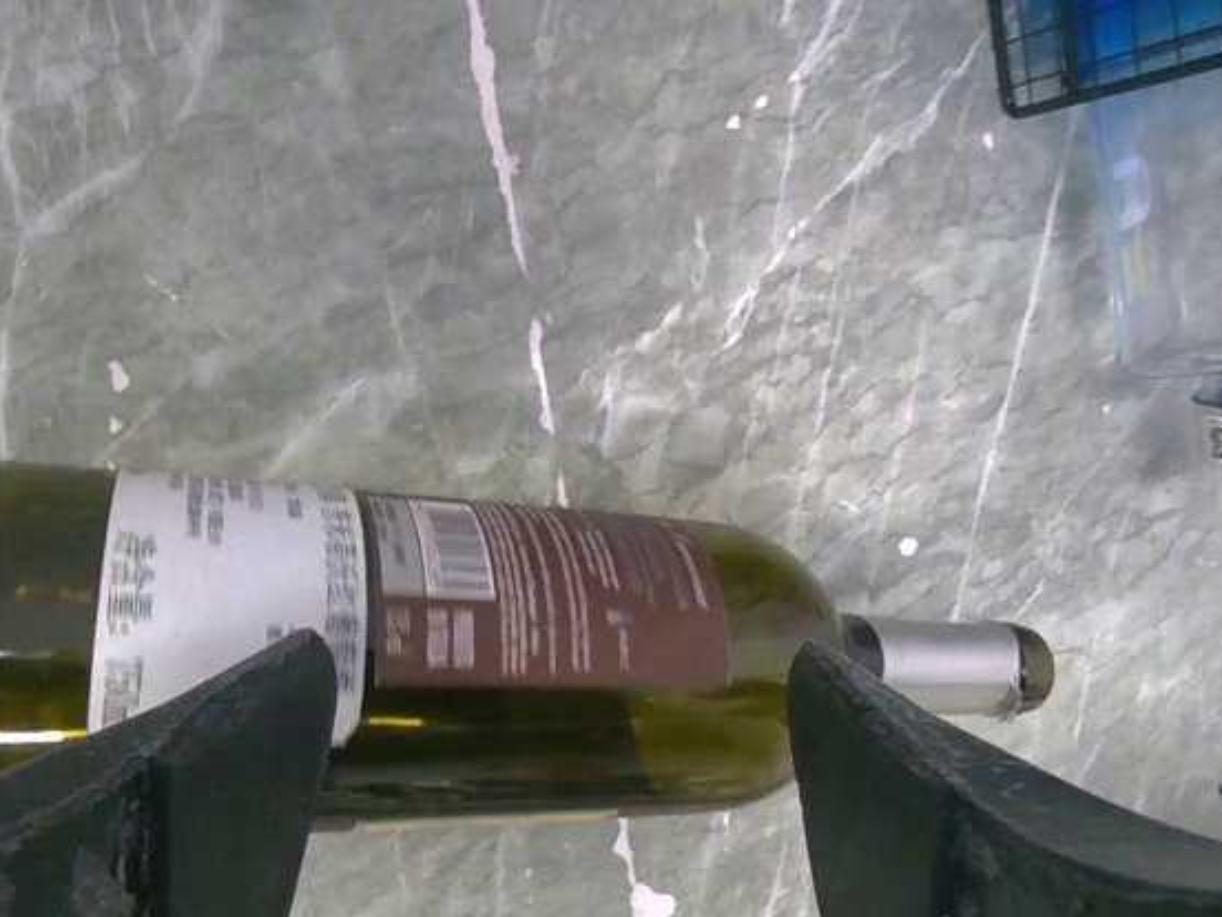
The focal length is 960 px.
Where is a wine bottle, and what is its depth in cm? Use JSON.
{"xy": [563, 643], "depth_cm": 18.6}
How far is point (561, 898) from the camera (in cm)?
29.1
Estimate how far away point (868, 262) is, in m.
0.29
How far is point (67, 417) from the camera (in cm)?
21.4
